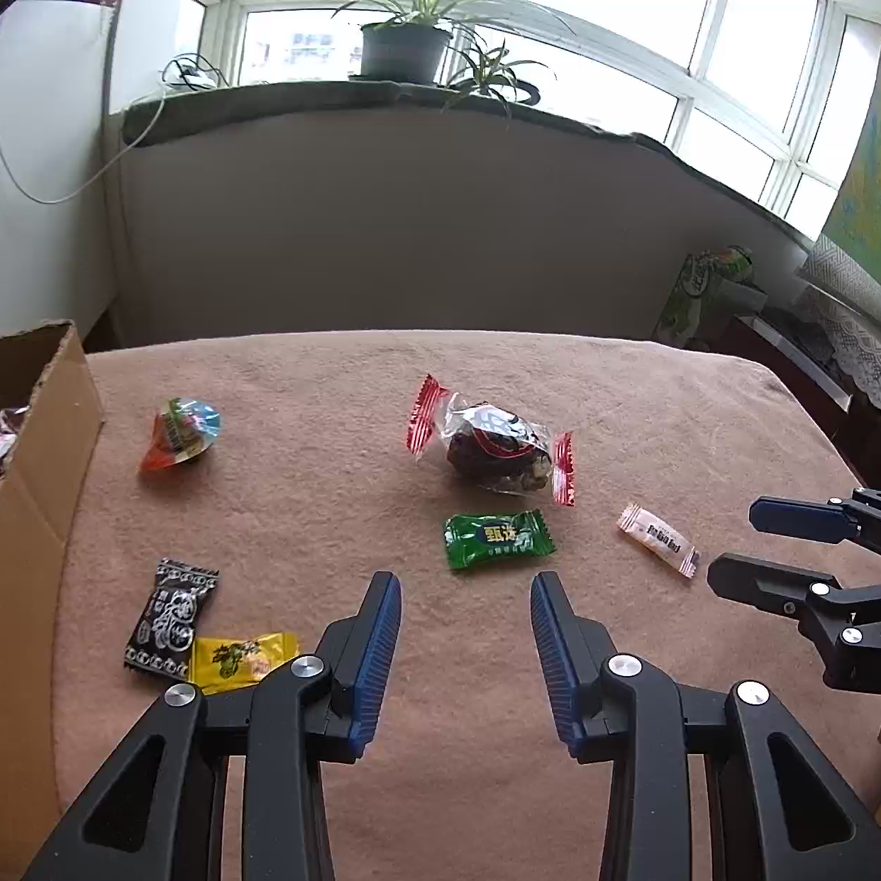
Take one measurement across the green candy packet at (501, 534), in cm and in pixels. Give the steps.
Actual size ≈ 4.7 cm
Opposite edges: (445, 544), (547, 527)
Size in pixels = √((547 - 445)² + (544 - 527)²) = 103 px
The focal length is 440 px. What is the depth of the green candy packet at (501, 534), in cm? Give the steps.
Distance = focal length × actual size / size in pixels = 440 × 4.7 / 103 = 20.1 cm
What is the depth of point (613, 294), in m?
0.823
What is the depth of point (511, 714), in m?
0.139
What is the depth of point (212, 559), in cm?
15.6
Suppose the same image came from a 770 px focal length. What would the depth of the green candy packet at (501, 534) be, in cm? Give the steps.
Distance = focal length × actual size / size in pixels = 770 × 4.7 / 103 = 35.1 cm
